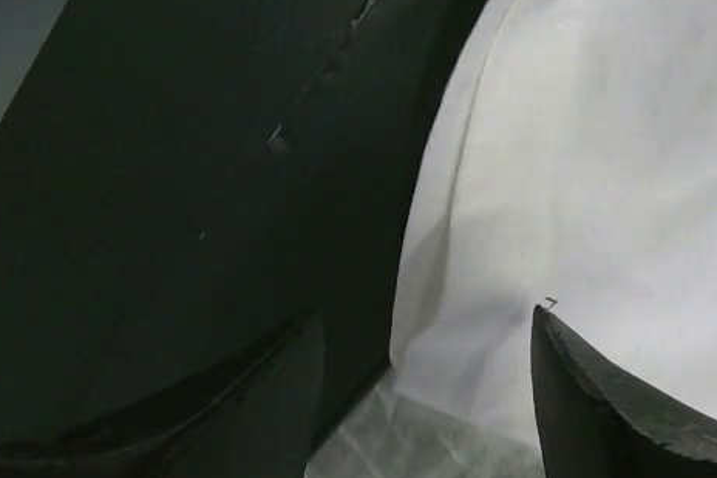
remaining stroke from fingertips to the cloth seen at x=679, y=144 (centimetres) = 4
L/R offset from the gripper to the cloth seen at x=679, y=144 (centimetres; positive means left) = -7
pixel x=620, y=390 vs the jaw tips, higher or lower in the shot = lower
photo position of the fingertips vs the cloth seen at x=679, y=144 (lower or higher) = lower
